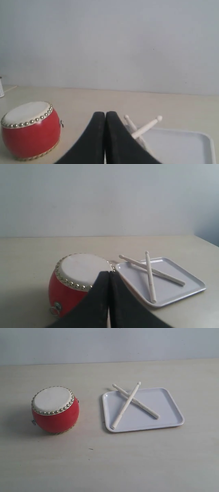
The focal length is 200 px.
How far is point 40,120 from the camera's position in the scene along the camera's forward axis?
45.5cm

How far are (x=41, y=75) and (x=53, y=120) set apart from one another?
0.500 metres

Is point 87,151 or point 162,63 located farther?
point 162,63

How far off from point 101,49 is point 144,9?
0.213 meters

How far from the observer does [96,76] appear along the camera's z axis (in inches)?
31.52

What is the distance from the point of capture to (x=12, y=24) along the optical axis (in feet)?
2.874

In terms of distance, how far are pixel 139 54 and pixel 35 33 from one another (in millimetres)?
464

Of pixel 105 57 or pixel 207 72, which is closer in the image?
pixel 207 72

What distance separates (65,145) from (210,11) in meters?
0.522

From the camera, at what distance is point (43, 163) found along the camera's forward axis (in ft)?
1.524

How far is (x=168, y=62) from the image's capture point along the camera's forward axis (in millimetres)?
651

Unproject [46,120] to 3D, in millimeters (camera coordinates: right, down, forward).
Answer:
(-147, 89, 465)

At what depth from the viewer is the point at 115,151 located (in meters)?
0.077

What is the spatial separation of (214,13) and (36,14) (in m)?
0.640

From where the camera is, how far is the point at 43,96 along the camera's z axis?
2.793 feet

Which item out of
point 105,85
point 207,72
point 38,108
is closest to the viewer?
point 38,108

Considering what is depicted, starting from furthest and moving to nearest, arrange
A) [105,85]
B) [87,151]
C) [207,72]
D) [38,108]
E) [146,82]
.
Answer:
[105,85] → [146,82] → [207,72] → [38,108] → [87,151]

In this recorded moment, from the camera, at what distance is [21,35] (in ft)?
2.897

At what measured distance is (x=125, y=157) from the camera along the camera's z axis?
73mm

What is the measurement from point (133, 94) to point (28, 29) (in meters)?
0.529

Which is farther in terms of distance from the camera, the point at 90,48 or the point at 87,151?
the point at 90,48

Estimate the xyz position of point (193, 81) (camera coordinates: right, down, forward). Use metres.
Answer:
(0.265, -0.002, 0.646)

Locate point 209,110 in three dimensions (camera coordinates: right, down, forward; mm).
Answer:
(279, 80, 575)
